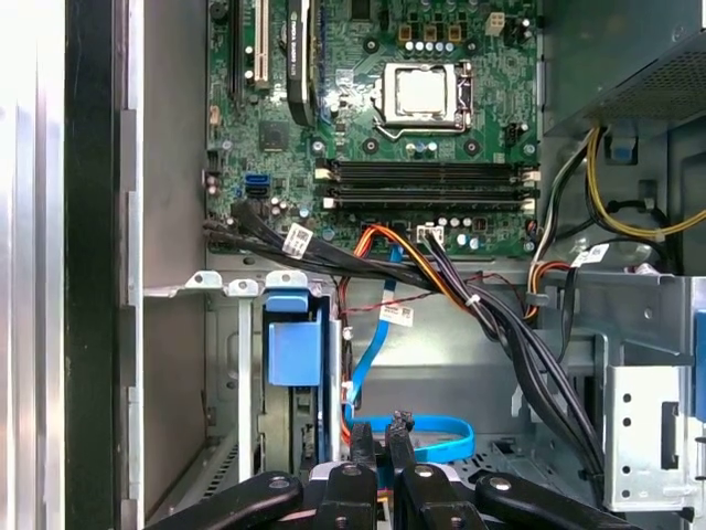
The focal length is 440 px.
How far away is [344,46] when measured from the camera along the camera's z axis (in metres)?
0.321

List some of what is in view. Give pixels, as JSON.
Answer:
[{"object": "blue cable", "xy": [450, 449]}]

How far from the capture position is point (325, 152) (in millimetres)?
319

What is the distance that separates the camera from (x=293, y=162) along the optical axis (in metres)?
0.319

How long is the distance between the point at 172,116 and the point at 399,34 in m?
0.174

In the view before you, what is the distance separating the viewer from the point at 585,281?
0.833ft

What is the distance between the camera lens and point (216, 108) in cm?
31.3

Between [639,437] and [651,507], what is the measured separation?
30 millimetres

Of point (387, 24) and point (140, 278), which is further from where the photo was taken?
point (387, 24)

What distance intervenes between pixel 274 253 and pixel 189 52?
0.150 metres

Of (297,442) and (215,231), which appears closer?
(297,442)

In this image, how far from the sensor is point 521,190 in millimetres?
311

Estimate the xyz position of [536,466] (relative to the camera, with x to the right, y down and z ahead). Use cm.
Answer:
(13.3, 14.1, 31.2)

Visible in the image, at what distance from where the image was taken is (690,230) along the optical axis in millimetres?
310

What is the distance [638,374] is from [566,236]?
0.567 ft

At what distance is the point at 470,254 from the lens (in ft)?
1.075

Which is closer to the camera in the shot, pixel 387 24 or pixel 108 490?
pixel 108 490

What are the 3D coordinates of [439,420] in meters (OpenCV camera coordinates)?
(0.044, 0.075, 0.221)
